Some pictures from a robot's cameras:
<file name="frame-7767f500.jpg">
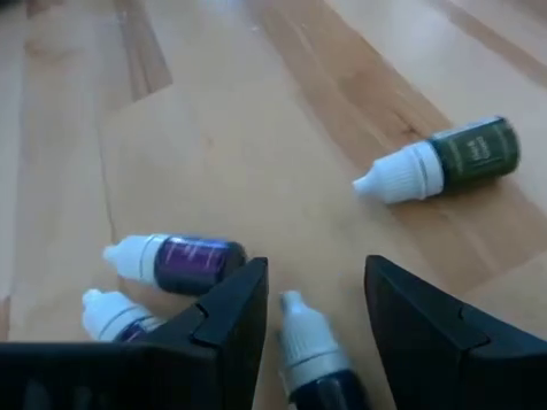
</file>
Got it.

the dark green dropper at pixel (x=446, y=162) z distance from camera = 10.8 centimetres
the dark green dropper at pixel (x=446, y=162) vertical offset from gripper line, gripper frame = 3.1 centimetres up
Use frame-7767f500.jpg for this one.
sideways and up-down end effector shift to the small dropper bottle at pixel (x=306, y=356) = 0.5 centimetres left; 1.1 centimetres down
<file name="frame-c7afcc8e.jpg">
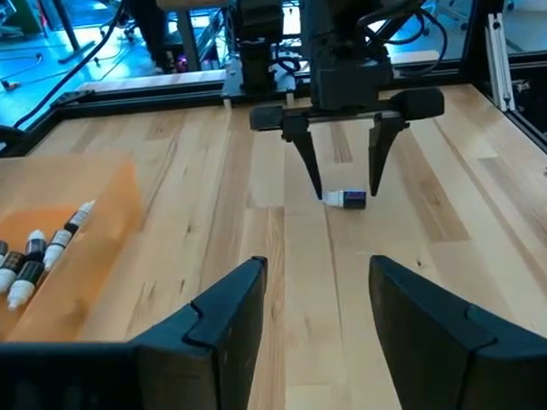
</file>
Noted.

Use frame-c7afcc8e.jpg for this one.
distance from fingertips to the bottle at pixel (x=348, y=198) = 29.3 centimetres
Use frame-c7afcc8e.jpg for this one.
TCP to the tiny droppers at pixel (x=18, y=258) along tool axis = 22.4 centimetres
